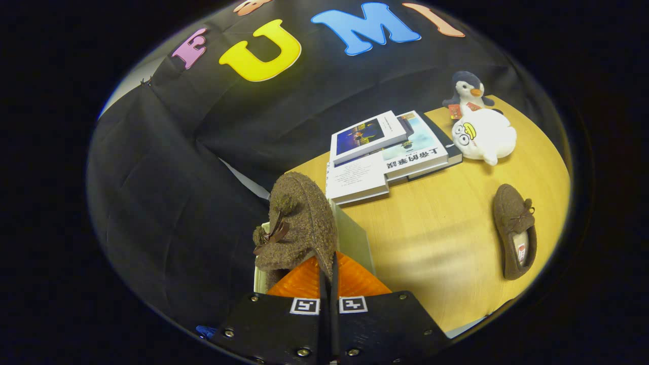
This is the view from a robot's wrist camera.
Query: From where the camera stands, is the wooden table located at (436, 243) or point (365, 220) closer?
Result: the wooden table located at (436, 243)
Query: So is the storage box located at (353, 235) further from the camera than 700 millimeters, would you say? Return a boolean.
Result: false
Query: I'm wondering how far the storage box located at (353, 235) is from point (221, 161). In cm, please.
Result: roughly 93.7 centimeters
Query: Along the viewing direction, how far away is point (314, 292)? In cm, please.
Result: roughly 8.1 centimeters
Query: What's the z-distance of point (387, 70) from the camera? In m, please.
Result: roughly 0.441 meters
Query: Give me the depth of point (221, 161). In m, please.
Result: roughly 0.849 meters
